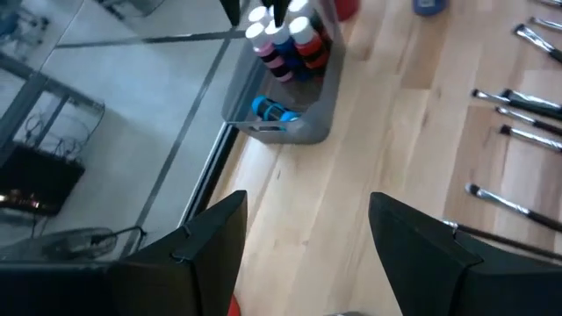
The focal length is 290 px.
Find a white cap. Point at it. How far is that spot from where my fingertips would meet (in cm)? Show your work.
Where the fingertips would meet: at (309, 210), depth ≈ 11.0 cm
White cap: at (301, 29), depth ≈ 35.6 cm
Forward = object depth − fingertip depth = 35.6 − 11.0 = 24.6 cm
Right of the fingertips ≈ 1.3 cm
Down from the fingertips ≈ -18.4 cm
Straight-line distance = √(forward² + right² + down²) = √(24.6² + 1.3² + (-18.4)²) = 30.7 cm
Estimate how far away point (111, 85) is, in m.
2.72
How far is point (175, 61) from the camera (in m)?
2.35
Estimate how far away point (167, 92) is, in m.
2.22
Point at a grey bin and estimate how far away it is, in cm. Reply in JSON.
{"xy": [305, 131], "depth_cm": 37.3}
